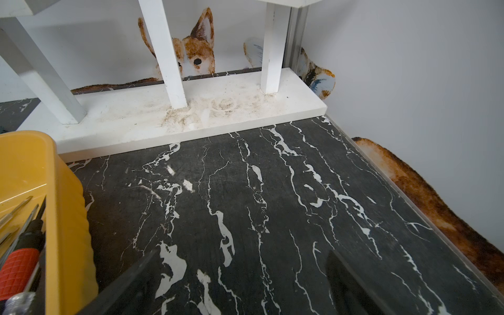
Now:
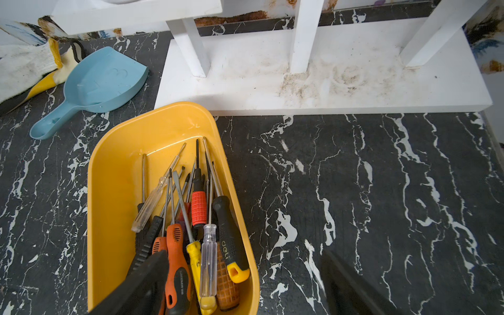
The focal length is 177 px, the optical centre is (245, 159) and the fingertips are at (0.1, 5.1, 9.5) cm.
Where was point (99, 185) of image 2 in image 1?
out of view
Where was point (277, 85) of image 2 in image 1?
[159, 119]
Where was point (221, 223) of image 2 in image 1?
[40, 281]
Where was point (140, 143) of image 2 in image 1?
out of view
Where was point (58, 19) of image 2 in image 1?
out of view
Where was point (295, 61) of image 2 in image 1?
[172, 94]
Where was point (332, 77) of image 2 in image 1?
[211, 107]
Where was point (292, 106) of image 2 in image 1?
[175, 132]
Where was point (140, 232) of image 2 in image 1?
out of view
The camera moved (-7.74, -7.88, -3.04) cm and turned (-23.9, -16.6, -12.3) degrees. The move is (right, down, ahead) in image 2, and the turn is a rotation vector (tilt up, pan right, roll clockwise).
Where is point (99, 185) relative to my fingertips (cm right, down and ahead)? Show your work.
Match in image 1: out of view, so can't triangulate
Depth by eye ≈ 21.9 cm
Right of the camera ≈ -18.0 cm
Down from the camera ≈ 3.0 cm
From the fingertips = (right, down, depth) - fingertips = (-18.0, 3.0, 21.9) - (0.1, 5.1, 9.5) = (-18.1, -2.1, 12.4) cm
If I closed now, would that point be between the fingertips? no
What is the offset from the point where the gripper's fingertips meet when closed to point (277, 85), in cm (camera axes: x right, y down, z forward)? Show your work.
Match in image 1: (159, 119)
Lens distortion: small
Corrected for the turn = (159, 119) rotated by (23.9, 16.6, 12.3) degrees = (224, 21)
Disparity in y = 21 - 85 = -64 px
Pixels from centre = 21 - 159 = -138 px
Depth = (focal length * move down - pixels from centre * move ahead) / disparity = (177 * (-7.88) - (-138) * (-3.04)) / (-64) = (-1394.76 - 419.52) / (-64) = -1814.28 / (-64) = 28.3 cm
Right of the camera ≈ 5.1 cm
Down from the camera ≈ -11.1 cm
From the fingertips = (right, down, depth) - fingertips = (5.1, -11.1, 28.3) - (0.1, 5.1, 9.5) = (5.0, -16.2, 18.8) cm
If I closed now, would that point be between the fingertips? no
